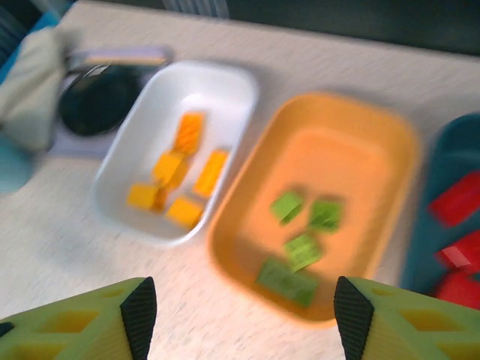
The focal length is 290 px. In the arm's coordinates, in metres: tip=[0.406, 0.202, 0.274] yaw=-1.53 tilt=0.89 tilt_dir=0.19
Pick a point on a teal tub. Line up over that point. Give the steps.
Teal tub: at (450, 165)
Where the gripper would land: (285, 305)
Gap right in the image ≈ 0.204 m
Gap up in the image ≈ 0.152 m
Image right, in the arm's axes = (cos(yaw), sin(yaw)) = (cos(-1.53), sin(-1.53)) = (0.041, -0.999)
Image up, in the arm's axes = (-sin(yaw), cos(yaw)) = (0.999, 0.041)
Move = gap right × image right + gap up × image up = 0.204 × (0.041, -0.999) + 0.152 × (0.999, 0.041) = (0.160, -0.198) m
New position = tip + move = (0.406, 0.202) + (0.160, -0.198) = (0.566, 0.004) m
Distance to move = √(0.160² + (-0.198)²) = 0.255 m
Lined up already (within 0.02 m)? 0.255 ≥ 0.02, so no
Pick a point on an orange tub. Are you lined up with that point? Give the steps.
Orange tub: at (352, 136)
Where the gripper would land: (285, 305)
Gap right in the image ≈ 0.097 m
Gap up in the image ≈ 0.202 m
Image right, in the arm's axes = (cos(yaw), sin(yaw)) = (cos(-1.53), sin(-1.53)) = (0.041, -0.999)
Image up, in the arm's axes = (-sin(yaw), cos(yaw)) = (0.999, 0.041)
Move = gap right × image right + gap up × image up = 0.097 × (0.041, -0.999) + 0.202 × (0.999, 0.041) = (0.206, -0.089) m
New position = tip + move = (0.406, 0.202) + (0.206, -0.089) = (0.612, 0.113) m
Distance to move = √(0.206² + (-0.089)²) = 0.224 m
Lined up (within 0.02 m)? 0.224 ≥ 0.02, so no
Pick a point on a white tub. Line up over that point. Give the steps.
White tub: at (225, 90)
Where the gripper would land: (285, 305)
Gap right in the image ≈ -0.067 m
Gap up in the image ≈ 0.290 m
Image right, in the arm's axes = (cos(yaw), sin(yaw)) = (cos(-1.53), sin(-1.53)) = (0.041, -0.999)
Image up, in the arm's axes = (-sin(yaw), cos(yaw)) = (0.999, 0.041)
Move = gap right × image right + gap up × image up = -0.067 × (0.041, -0.999) + 0.290 × (0.999, 0.041) = (0.287, 0.079) m
New position = tip + move = (0.406, 0.202) + (0.287, 0.079) = (0.693, 0.281) m
Distance to move = √(0.287² + 0.079²) = 0.298 m
Lined up already (within 0.02 m)? 0.298 ≥ 0.02, so no
